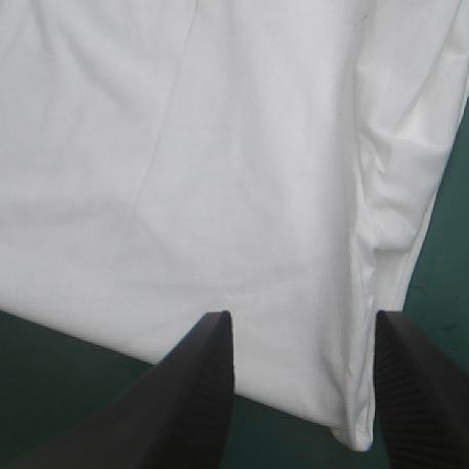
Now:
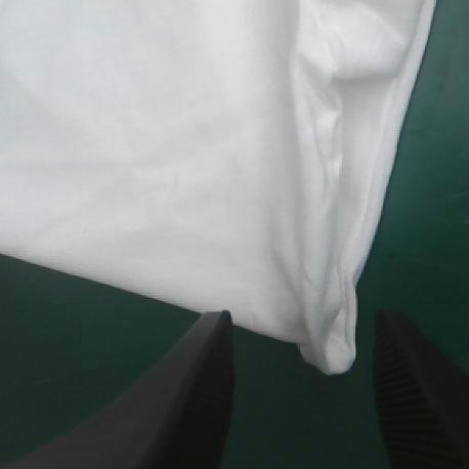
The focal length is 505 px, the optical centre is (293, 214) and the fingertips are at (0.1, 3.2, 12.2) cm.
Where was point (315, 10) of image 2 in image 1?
[366, 209]
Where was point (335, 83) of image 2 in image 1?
[375, 251]
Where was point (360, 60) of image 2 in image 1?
[390, 240]
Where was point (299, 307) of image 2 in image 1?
[340, 397]
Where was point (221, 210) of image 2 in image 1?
[286, 326]
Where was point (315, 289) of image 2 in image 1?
[354, 382]
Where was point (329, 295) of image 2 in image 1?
[361, 389]
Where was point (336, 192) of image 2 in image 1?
[369, 318]
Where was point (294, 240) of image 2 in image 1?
[340, 349]
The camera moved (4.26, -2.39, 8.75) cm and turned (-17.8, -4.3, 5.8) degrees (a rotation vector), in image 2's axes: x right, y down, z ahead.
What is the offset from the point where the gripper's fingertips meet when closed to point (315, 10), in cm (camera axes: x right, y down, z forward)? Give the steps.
Match in image 1: (366, 209)
Lens distortion: small
Without the rotation = (366, 209) rotated by (17.8, 4.3, -5.8) degrees = (401, 35)
Parallax in x = 401 - 315 = 86 px
Pixels from centre = 401 - 293 = 108 px
Depth = (focal length × move right - pixels from centre × move ahead) / parallax = (505 × 4.26 - 108 × 8.75) / 86 = (2151.3 - 945) / 86 = 1206.3 / 86 = 14.0 cm
Right of the camera = (x - centre x) × depth / focal length = (315 - 293) × 14.0 / 505 = 0.6 cm
Down from the camera = (y - centre y) × depth / focal length = (10 - 214) × 14.0 / 505 = -5.7 cm
From the fingertips = (right, down, depth) - fingertips = (0.6, -5.7, 14.0) - (0.1, 3.2, 12.2) = (0.5, -8.9, 1.8) cm
Between the fingers? no
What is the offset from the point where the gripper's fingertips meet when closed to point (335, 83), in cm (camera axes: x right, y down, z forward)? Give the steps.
Match in image 1: (375, 251)
Lens distortion: small
Without the rotation = (375, 251) rotated by (17.8, 4.3, -5.8) degrees = (413, 80)
Parallax in x = 413 - 335 = 78 px
Pixels from centre = 413 - 293 = 120 px
Depth = (focal length × move right - pixels from centre × move ahead) / parallax = (505 × 4.26 - 120 × 8.75) / 78 = (2151.3 - 1050) / 78 = 1101.3 / 78 = 14.1 cm
Right of the camera = (x - centre x) × depth / focal length = (335 - 293) × 14.1 / 505 = 1.2 cm
Down from the camera = (y - centre y) × depth / focal length = (83 - 214) × 14.1 / 505 = -3.7 cm
From the fingertips = (right, down, depth) - fingertips = (1.2, -3.7, 14.1) - (0.1, 3.2, 12.2) = (1.1, -6.9, 1.9) cm
Between the fingers? no
